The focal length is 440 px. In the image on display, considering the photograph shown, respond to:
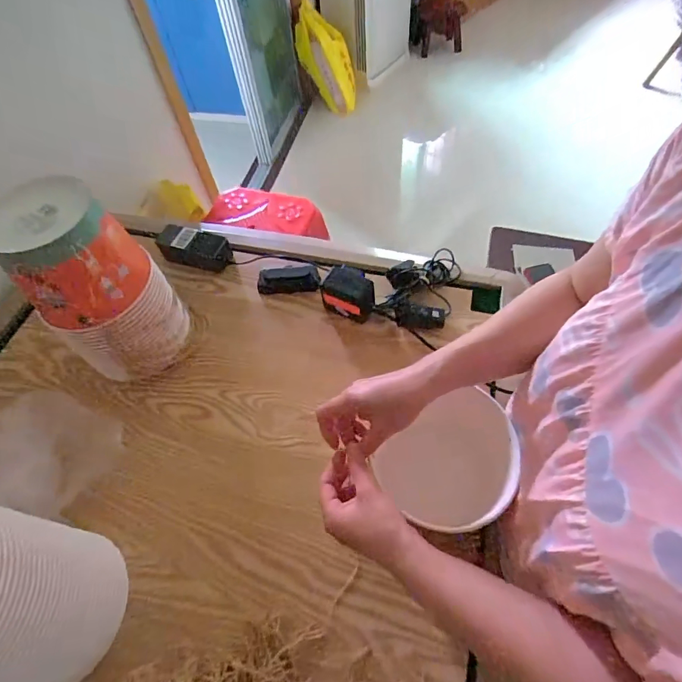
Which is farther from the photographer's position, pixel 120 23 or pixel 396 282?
pixel 120 23

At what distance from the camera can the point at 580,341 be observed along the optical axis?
33.4 centimetres

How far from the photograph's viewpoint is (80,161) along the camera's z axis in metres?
1.05

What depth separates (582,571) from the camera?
0.967 feet

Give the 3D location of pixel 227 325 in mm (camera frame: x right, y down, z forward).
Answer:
(-188, -29, 722)

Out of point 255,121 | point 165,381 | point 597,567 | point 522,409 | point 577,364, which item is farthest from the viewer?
point 255,121

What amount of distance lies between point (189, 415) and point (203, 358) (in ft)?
0.29

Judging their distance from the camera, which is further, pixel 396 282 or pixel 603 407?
pixel 396 282

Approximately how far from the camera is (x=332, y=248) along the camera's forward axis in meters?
0.80

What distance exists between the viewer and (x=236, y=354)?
698 mm

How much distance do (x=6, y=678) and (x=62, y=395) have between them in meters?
0.35

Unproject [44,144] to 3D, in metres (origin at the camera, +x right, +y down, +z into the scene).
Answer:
(-0.703, -0.468, 0.999)

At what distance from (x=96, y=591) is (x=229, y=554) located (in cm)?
14.7

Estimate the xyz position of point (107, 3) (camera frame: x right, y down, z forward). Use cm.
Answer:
(-53.2, -77.0, 93.1)

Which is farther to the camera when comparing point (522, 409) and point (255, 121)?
point (255, 121)

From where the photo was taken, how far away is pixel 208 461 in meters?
0.62

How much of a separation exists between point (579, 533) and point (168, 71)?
140.9cm

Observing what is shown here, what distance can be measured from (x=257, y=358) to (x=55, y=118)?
822mm

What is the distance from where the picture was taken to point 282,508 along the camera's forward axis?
591mm

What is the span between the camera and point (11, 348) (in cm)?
73.4

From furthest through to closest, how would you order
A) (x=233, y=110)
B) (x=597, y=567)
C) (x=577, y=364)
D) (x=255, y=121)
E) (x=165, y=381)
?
(x=233, y=110) → (x=255, y=121) → (x=165, y=381) → (x=577, y=364) → (x=597, y=567)

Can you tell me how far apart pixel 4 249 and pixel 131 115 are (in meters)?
0.79

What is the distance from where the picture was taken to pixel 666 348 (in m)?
0.27
